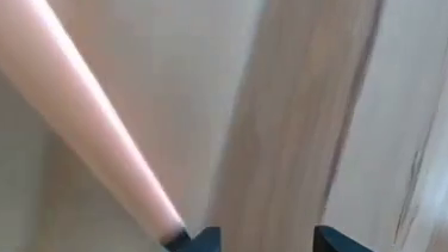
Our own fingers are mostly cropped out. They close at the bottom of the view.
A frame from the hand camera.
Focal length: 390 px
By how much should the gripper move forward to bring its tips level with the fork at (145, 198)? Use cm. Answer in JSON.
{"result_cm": 1.2}
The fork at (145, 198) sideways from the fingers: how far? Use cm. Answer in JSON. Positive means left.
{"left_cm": 3.8}
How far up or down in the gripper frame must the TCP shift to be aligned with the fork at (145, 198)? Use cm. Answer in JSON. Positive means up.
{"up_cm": 0.8}
